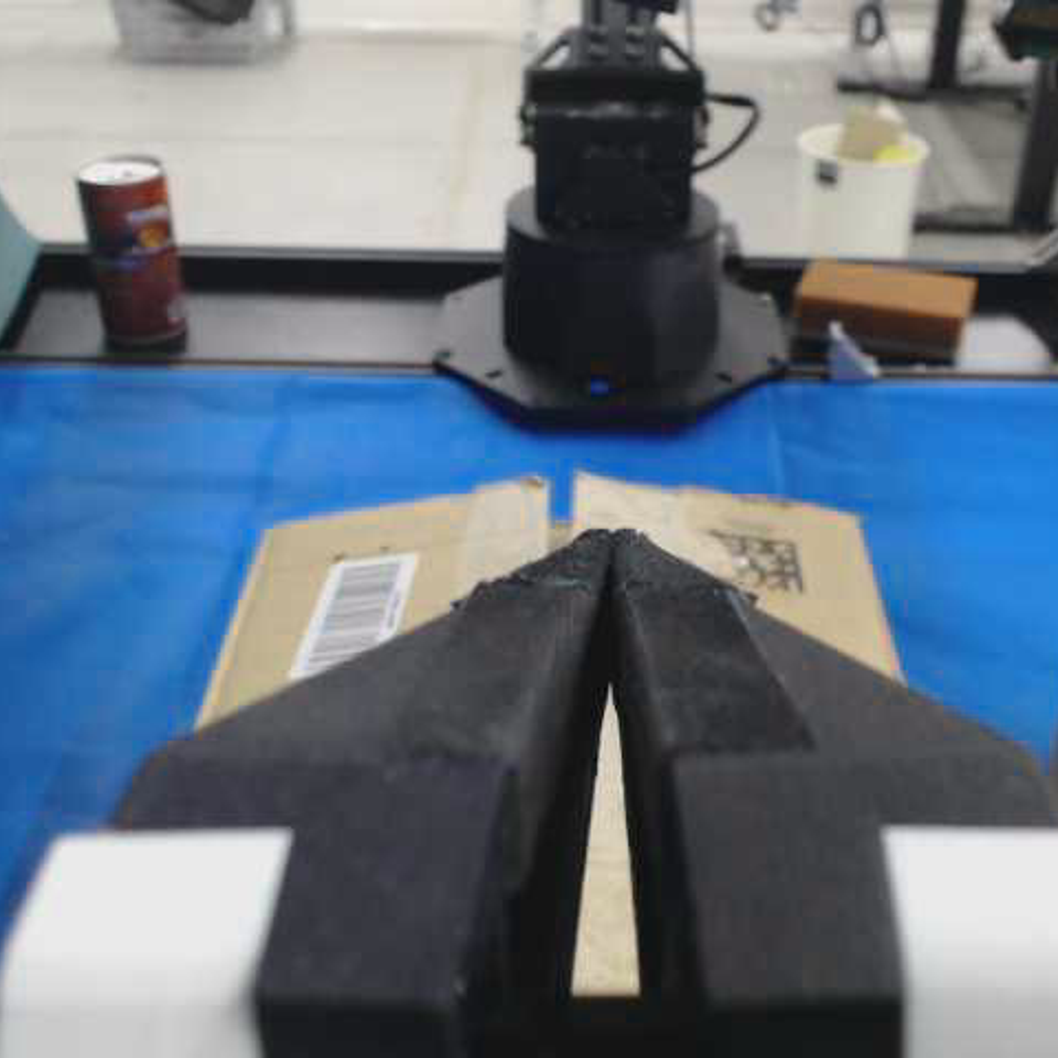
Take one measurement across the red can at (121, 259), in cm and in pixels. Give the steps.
Actual size ≈ 5.3 cm
Edges: (91, 264), (176, 251)
Size in pixels = √((176 − 91)² + (264 − 251)²) = 86 px
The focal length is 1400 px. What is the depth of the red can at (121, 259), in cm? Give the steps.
Distance from the camera = focal length × actual size ÷ size in pixels = 1400 × 5.3 ÷ 86 = 86.3 cm
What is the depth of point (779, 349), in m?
0.809
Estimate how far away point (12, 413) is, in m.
0.791
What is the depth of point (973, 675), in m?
0.590
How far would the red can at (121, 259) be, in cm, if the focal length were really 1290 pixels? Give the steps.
Distance from the camera = focal length × actual size ÷ size in pixels = 1290 × 5.3 ÷ 86 = 79.5 cm
